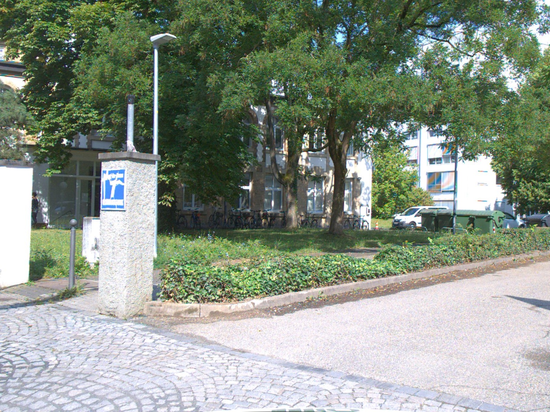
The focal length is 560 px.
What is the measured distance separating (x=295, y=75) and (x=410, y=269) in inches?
187

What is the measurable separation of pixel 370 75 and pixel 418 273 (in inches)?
193

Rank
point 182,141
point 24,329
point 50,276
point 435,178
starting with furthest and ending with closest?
point 435,178, point 182,141, point 50,276, point 24,329

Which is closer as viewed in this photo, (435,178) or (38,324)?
(38,324)

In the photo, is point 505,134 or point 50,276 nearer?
point 50,276

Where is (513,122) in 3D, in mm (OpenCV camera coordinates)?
(6963, -2335, 16061)

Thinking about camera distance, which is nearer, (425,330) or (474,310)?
(425,330)

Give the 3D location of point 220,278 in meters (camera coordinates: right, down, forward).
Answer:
(-0.73, 0.94, 7.48)

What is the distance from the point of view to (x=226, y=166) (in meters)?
19.1

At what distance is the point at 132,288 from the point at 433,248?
7.78 metres

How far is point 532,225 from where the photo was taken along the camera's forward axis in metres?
21.3

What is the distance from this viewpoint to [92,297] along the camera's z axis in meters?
8.04

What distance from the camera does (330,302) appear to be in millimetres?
8071

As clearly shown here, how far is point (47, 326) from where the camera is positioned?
6.34m

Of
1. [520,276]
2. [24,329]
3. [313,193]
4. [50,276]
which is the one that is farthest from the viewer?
[313,193]

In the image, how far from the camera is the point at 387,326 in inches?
272

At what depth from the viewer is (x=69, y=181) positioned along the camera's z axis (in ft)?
90.4

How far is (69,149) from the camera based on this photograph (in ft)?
78.7

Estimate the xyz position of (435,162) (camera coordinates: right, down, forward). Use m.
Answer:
(18.49, -4.72, 63.46)

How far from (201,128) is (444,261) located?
9.37 metres

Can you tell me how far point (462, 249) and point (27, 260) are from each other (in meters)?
9.90

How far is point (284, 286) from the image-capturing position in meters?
8.18

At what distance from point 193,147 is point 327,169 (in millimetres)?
18837
